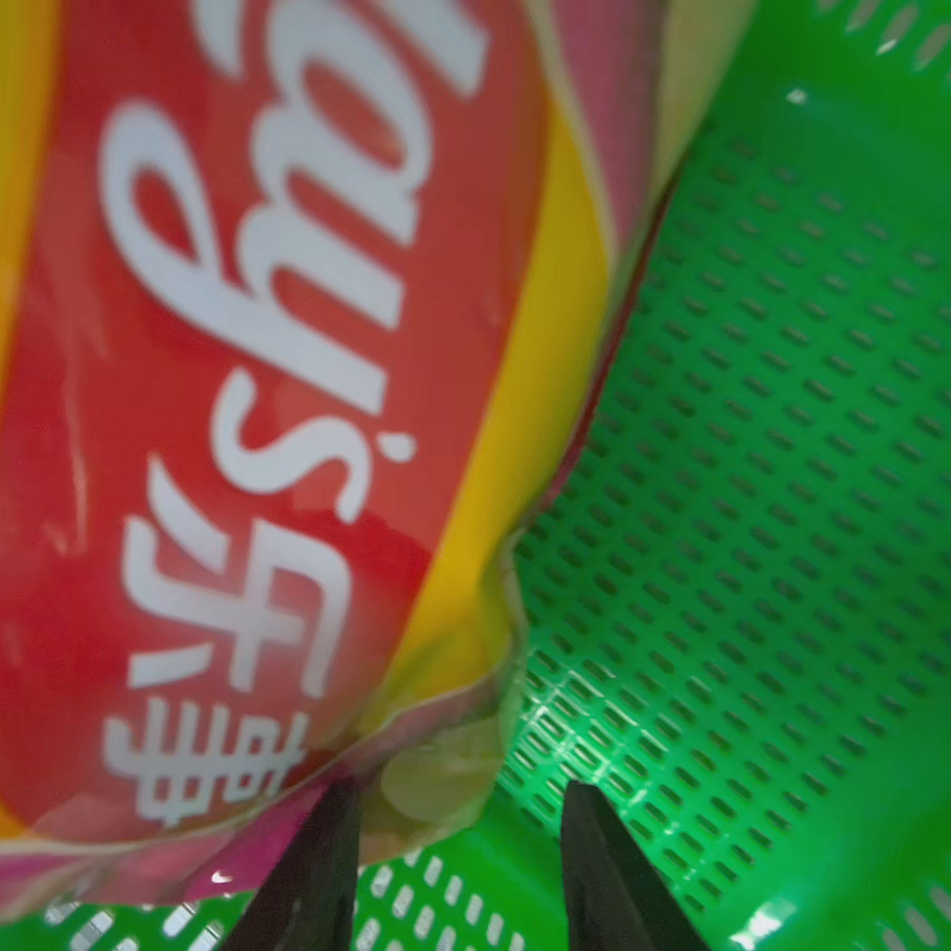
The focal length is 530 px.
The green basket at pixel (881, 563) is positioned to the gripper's right.
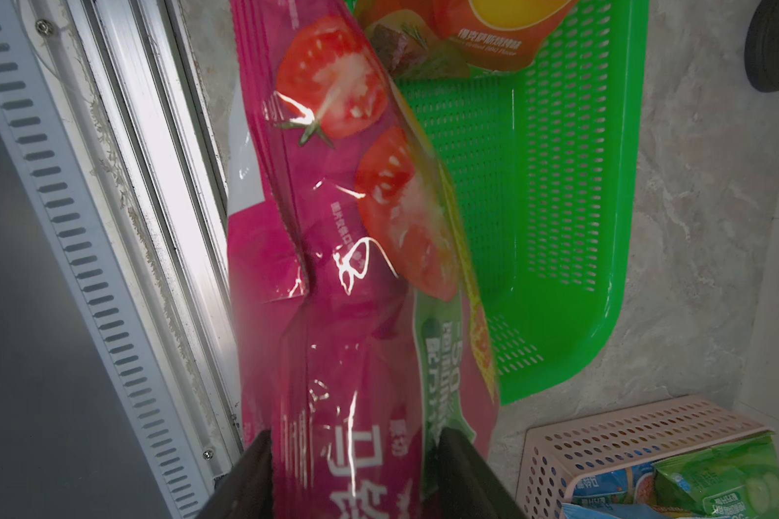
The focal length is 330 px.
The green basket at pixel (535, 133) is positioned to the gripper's right.
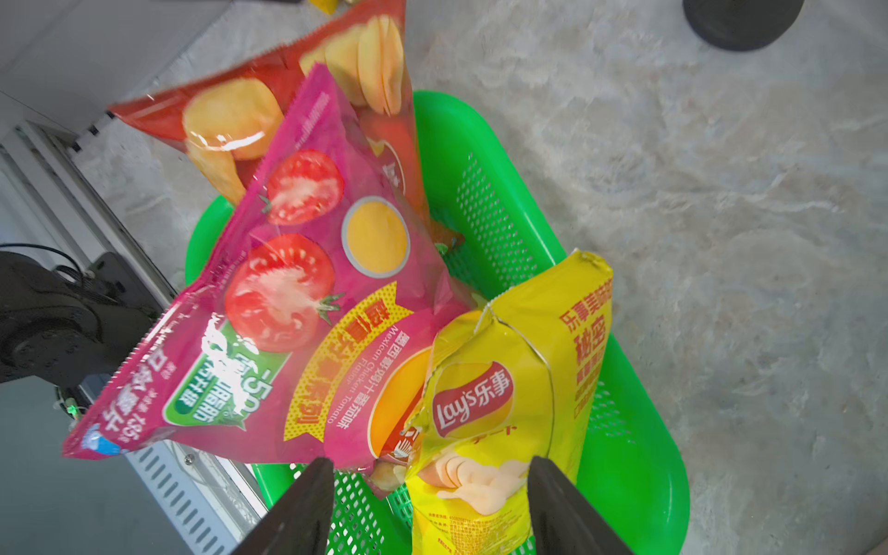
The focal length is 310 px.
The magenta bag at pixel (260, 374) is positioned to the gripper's left.
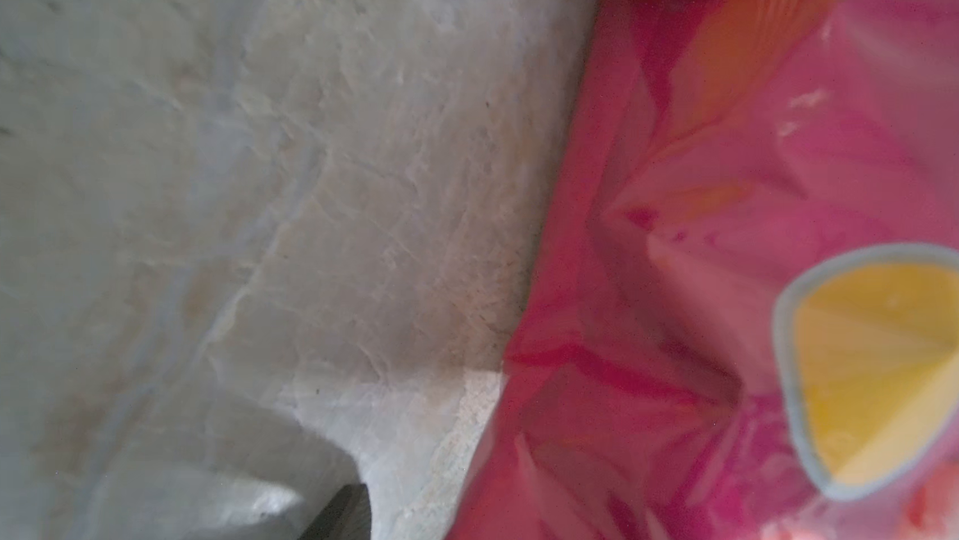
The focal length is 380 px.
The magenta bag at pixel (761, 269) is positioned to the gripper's right.
